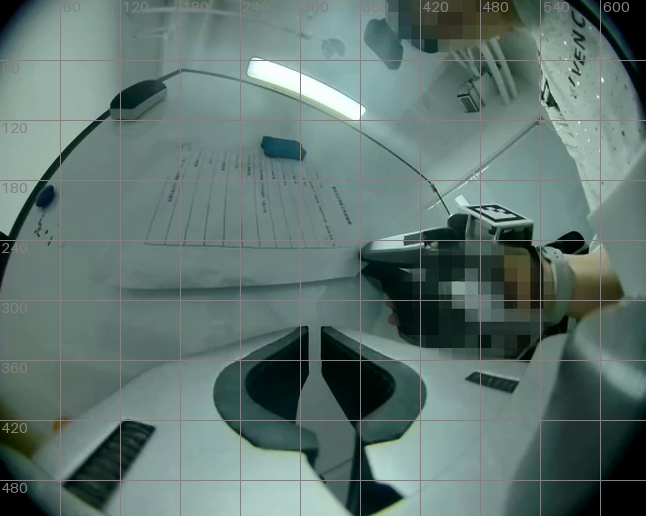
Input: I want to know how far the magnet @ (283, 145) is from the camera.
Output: Looks like 0.228 m.
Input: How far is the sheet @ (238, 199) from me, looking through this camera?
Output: Its depth is about 0.170 m.
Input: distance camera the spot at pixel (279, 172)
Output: Its depth is about 0.222 m.
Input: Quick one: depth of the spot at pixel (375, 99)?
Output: Approximately 1.214 m.
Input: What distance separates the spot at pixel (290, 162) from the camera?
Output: Looks like 0.246 m.
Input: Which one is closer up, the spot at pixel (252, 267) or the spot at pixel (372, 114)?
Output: That's the spot at pixel (252, 267).
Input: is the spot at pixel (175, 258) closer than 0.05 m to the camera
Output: No.
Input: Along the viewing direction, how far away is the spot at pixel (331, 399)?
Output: The spot at pixel (331, 399) sits about 0.138 m away.
